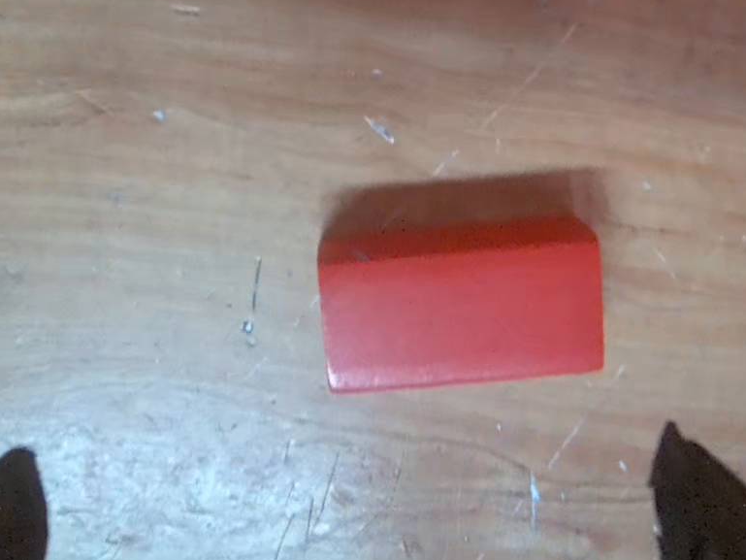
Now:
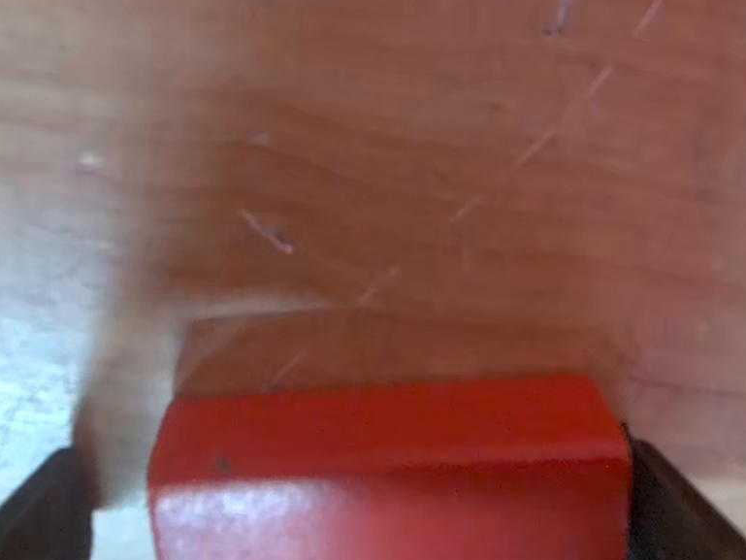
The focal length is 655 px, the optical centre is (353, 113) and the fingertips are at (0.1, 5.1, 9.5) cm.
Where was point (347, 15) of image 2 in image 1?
out of view
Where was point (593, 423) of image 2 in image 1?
[577, 235]
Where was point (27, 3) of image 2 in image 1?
out of view
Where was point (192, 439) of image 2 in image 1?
[336, 255]
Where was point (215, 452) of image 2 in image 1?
[353, 253]
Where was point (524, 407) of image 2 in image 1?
[536, 229]
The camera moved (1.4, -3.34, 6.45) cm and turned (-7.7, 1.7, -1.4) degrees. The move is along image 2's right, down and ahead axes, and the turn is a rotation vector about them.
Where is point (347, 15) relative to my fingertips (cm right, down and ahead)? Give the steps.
Same point in image 1: out of view, so can't triangulate
Depth by eye ~ 8.7 cm
Right of the camera = (x - centre x) * depth / focal length = (347 - 353) * 8.7 / 655 = -0.1 cm
Down from the camera = (y - centre y) * depth / focal length = (15 - 113) * 8.7 / 655 = -1.3 cm
From the fingertips = (right, down, depth) - fingertips = (-0.1, -1.3, 8.7) - (0.1, 5.1, 9.5) = (-0.2, -6.4, -0.8) cm
Would closing now pinch that exact spot? no
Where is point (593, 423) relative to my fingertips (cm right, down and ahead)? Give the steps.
Same point in image 1: (577, 235)
Lens distortion: small
With the camera's turn undone = (577, 235) rotated by (7.7, -1.7, 1.4) degrees = (550, 150)
Disparity in y = 150 - 423 = -273 px
Pixels from centre = 150 - 113 = 37 px
Depth = (focal length * move down - pixels from centre * move ahead) / disparity = (655 * (-3.34) - 37 * 6.45) / (-273) = (-2187.7 - 238.65) / (-273) = -2426.35 / (-273) = 8.9 cm
Right of the camera ~ 3.3 cm
Down from the camera ~ 3.9 cm
From the fingertips = (right, down, depth) - fingertips = (3.3, 3.9, 8.9) - (0.1, 5.1, 9.5) = (3.2, -1.2, -0.6) cm
Would closing now pinch that exact spot? maybe
